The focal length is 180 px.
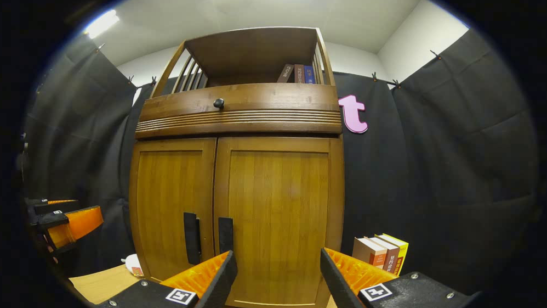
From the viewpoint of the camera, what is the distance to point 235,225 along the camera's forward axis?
35.4cm

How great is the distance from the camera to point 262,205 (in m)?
0.36

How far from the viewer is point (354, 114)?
1009 mm

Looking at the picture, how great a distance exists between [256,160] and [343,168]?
0.632 ft

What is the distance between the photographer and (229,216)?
36.0cm

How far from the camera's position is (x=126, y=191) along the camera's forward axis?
0.85 metres

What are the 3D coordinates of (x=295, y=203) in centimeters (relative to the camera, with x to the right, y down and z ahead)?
(4.6, 11.7, 35.4)

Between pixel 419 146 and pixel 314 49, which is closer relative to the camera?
pixel 314 49

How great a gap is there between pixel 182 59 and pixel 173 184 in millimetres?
1933

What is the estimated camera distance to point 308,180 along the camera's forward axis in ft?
1.19

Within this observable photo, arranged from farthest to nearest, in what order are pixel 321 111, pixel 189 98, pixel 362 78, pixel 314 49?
pixel 362 78
pixel 314 49
pixel 189 98
pixel 321 111

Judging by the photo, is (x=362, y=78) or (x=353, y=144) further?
(x=362, y=78)

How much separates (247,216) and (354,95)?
3.677ft

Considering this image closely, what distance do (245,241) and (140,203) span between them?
0.33 m

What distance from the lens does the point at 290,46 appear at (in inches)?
26.60

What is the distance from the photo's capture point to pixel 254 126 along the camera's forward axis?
400mm

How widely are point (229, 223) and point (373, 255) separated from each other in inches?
16.53

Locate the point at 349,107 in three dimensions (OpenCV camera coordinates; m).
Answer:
(0.484, -0.346, 1.023)

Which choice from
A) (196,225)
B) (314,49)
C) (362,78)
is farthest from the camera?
(362,78)

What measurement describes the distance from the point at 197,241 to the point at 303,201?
0.26 metres

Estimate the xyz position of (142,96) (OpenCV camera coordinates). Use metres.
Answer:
(-1.076, -0.569, 1.080)

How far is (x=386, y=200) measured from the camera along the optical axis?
84.6cm
